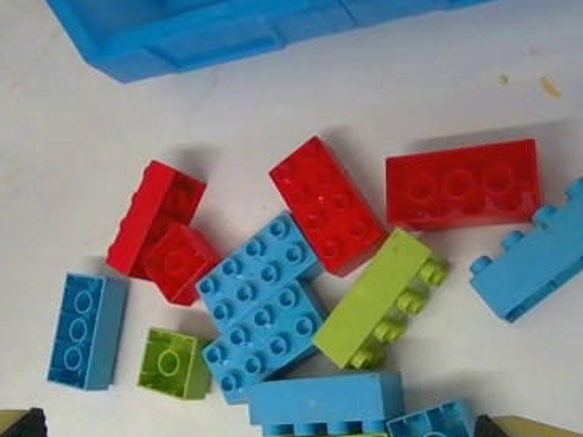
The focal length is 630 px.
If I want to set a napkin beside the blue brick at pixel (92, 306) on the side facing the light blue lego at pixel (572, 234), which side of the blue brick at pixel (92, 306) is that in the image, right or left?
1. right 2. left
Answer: 1. right
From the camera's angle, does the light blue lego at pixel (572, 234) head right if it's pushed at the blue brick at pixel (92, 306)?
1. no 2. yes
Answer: 1. no
